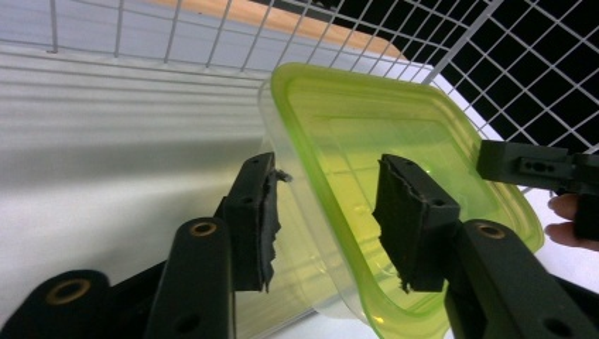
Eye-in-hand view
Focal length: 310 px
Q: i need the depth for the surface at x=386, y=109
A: 19.6 cm.
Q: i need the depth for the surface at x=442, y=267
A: 7.1 cm.
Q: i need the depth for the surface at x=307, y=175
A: 10.2 cm.
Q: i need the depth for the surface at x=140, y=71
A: 16.7 cm.
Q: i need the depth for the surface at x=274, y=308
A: 12.3 cm.
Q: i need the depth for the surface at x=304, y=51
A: 30.3 cm.
